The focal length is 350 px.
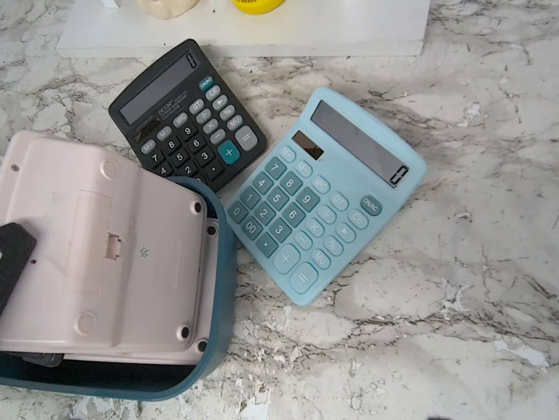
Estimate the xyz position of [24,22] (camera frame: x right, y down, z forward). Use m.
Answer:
(-0.404, -0.273, 0.545)

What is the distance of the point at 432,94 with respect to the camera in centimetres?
34.5

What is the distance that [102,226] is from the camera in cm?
19.3

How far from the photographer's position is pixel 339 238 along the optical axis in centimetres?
29.3

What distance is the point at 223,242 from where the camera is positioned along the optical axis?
277mm

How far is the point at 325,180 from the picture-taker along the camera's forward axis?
311mm

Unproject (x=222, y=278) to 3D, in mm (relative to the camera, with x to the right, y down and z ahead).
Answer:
(-44, 49, 263)

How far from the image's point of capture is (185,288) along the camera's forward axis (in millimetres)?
251

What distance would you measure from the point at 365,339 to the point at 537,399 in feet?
0.38

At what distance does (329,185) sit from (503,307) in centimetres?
15.4

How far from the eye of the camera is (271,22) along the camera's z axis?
40.0 centimetres

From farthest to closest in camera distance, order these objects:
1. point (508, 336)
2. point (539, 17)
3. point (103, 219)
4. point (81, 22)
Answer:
1. point (81, 22)
2. point (539, 17)
3. point (508, 336)
4. point (103, 219)

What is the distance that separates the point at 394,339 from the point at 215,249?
15.4 cm

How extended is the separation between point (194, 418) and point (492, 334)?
0.24 m

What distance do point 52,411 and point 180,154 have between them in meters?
0.27

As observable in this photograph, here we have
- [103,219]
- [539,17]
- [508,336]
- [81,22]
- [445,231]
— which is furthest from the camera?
[81,22]

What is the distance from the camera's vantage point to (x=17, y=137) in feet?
0.63

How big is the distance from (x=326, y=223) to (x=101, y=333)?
0.19 meters

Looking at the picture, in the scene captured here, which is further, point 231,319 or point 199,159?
point 199,159

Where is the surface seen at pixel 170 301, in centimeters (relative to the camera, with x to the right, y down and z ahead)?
(-7.7, 6.0, 23.6)

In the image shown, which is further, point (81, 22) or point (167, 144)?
point (81, 22)

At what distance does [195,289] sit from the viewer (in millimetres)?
260
